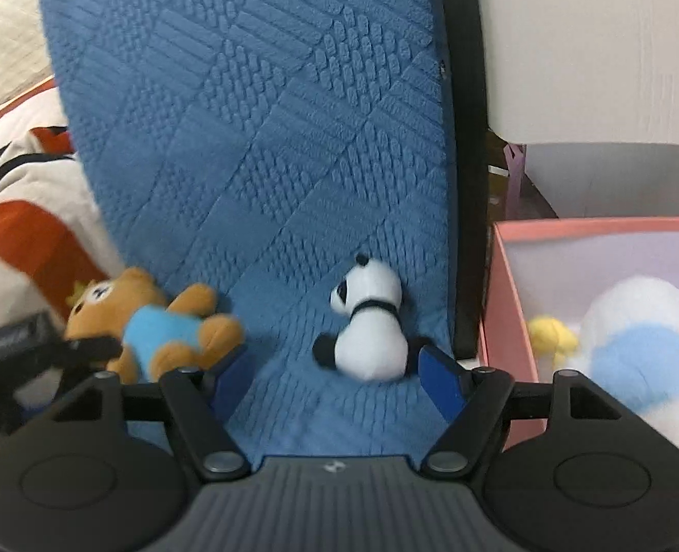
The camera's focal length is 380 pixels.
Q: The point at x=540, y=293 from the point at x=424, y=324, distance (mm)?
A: 100 millimeters or so.
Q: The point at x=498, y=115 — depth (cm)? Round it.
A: Its depth is about 20 centimeters.
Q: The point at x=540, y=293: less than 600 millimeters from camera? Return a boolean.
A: True
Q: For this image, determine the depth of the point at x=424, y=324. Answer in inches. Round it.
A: It's about 12 inches away.
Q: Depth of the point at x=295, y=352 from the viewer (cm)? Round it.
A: About 32 centimeters from the camera.
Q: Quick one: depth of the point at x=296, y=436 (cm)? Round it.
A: About 26 centimeters from the camera.
